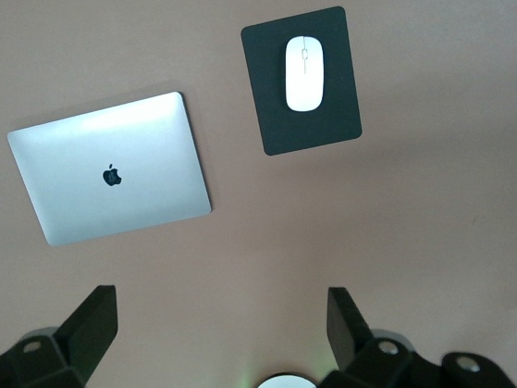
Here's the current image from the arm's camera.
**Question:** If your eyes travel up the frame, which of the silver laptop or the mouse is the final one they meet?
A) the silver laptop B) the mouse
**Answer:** B

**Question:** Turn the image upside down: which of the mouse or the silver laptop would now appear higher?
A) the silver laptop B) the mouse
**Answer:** A

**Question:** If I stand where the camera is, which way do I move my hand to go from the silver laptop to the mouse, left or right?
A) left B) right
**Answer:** B

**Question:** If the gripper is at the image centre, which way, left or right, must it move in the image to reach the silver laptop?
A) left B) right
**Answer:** A

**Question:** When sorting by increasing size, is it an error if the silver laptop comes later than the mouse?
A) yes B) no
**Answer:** B

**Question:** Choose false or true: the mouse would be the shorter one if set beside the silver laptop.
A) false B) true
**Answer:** B

